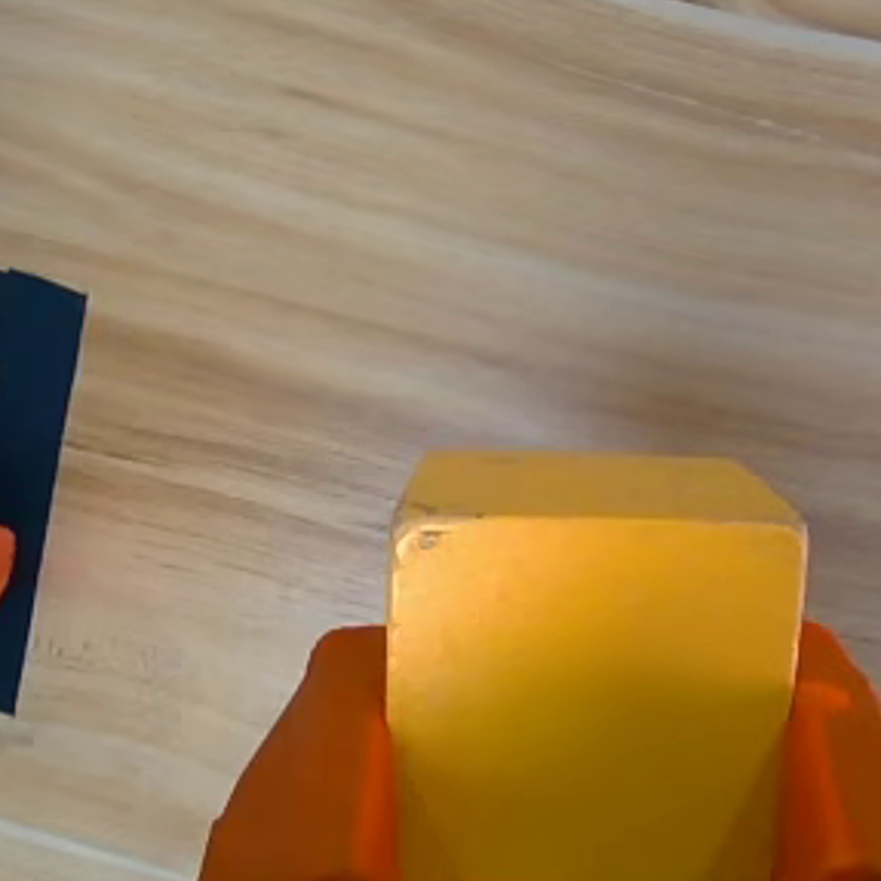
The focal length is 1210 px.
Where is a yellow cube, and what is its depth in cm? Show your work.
Location: (597, 612)
Edge pixels: (387, 668), (789, 681)
Span in the image = sqrt((789 - 387)**2 + (681 - 668)**2) = 402 px
Actual span ~ 4.1 cm
Depth = focal length * actual span / span in the image = 1210 * 4.1 / 402 = 12.3 cm
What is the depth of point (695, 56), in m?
0.245
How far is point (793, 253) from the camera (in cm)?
24.9
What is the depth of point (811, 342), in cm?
25.2
